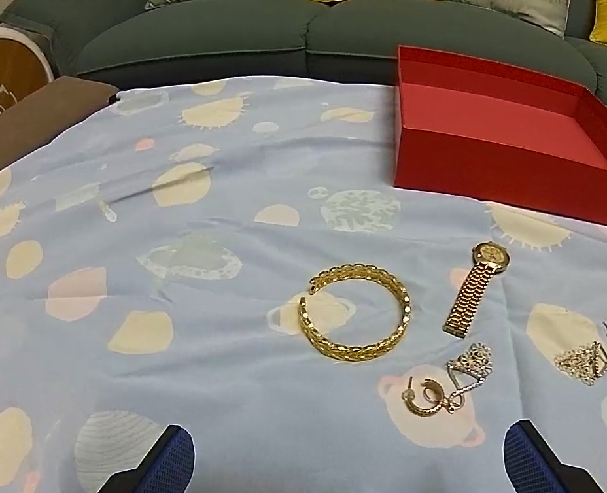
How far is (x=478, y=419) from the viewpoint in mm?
158

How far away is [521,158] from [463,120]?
152mm

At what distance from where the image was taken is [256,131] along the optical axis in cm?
36.9

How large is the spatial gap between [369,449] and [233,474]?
0.193 ft

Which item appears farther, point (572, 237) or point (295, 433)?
point (572, 237)

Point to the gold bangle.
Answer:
[354,314]

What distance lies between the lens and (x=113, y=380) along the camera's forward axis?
0.164m

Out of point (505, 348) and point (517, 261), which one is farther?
point (517, 261)

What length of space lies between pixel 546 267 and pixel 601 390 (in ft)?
0.295

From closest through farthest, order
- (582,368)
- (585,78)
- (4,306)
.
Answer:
(582,368) < (4,306) < (585,78)

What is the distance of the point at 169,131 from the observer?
1.253 feet

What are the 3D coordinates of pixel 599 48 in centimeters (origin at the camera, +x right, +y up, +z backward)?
(83.4, 65.0, -86.7)

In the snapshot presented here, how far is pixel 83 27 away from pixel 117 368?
50.91 inches

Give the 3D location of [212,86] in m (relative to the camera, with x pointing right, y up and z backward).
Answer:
(-0.111, 0.194, -0.454)

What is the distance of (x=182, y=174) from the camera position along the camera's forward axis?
312 millimetres

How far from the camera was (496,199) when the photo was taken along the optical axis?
0.272 metres

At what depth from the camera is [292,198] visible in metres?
0.284

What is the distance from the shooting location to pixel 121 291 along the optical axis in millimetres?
225
